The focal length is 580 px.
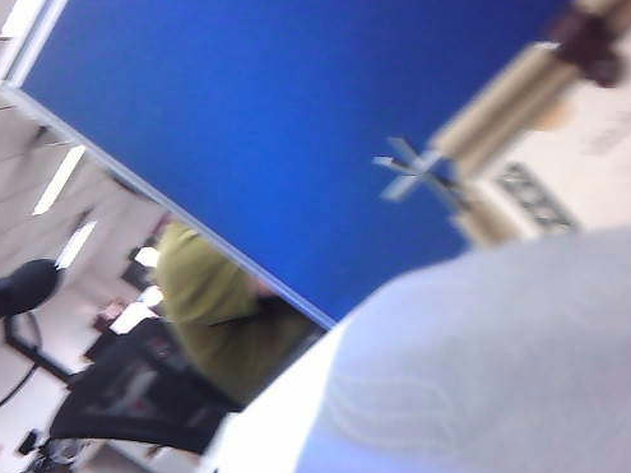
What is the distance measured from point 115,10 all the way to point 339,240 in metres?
0.271

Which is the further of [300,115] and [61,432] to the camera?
[61,432]

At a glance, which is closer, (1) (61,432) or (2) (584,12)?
(2) (584,12)

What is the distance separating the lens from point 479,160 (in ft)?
0.975

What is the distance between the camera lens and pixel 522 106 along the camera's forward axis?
0.280 meters

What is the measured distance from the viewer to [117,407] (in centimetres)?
107.0

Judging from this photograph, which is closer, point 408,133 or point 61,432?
point 408,133

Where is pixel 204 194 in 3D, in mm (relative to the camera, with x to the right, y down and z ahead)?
(-101, -38, 525)

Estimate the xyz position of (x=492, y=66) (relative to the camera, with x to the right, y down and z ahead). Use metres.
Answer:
(0.140, -0.134, 0.474)

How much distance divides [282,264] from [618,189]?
0.328m

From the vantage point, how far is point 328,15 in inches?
18.42

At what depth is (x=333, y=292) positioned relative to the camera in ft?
1.800

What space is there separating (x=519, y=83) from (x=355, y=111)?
22.5cm

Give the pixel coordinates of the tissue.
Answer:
(483, 394)

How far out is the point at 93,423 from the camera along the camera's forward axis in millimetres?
1021

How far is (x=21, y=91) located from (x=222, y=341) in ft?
1.961

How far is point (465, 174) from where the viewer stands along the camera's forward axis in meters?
0.304

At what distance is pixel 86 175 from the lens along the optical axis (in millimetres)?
5153
